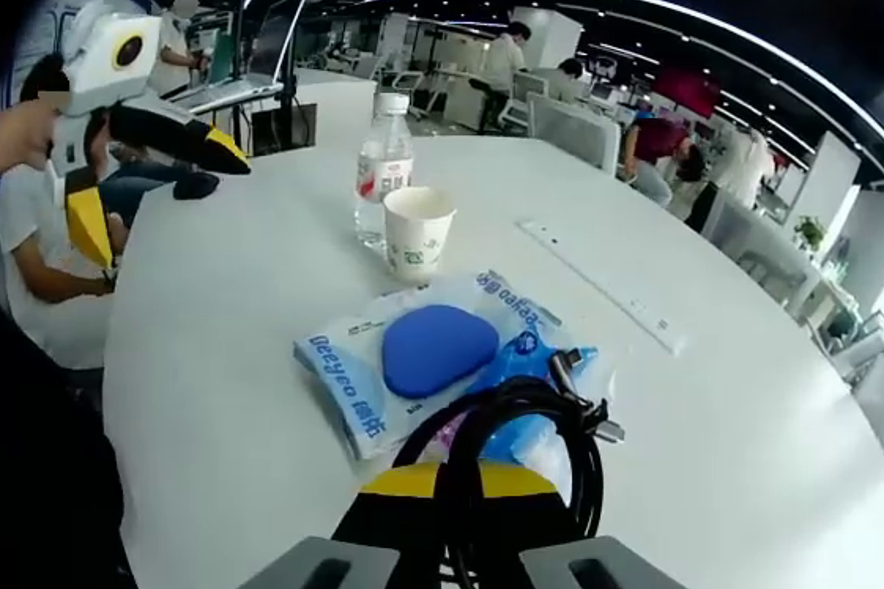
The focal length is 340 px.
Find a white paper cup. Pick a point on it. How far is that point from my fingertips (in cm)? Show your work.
Where the fingertips would meet: pixel (479, 450), depth ~ 12.8 cm
White paper cup: pixel (415, 243), depth ~ 32.1 cm
Forward = object depth - fingertip depth = 32.1 - 12.8 = 19.3 cm
Right of the fingertips ~ -4.7 cm
Down from the fingertips ~ -12.5 cm
Total distance = sqrt(forward**2 + right**2 + down**2) = sqrt(19.3**2 + (-4.7)**2 + (-12.5)**2) = 23.5 cm
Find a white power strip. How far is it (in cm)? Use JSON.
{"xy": [656, 326], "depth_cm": 39.2}
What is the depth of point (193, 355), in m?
0.24
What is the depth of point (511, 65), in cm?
256.6
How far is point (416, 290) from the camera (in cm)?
32.7
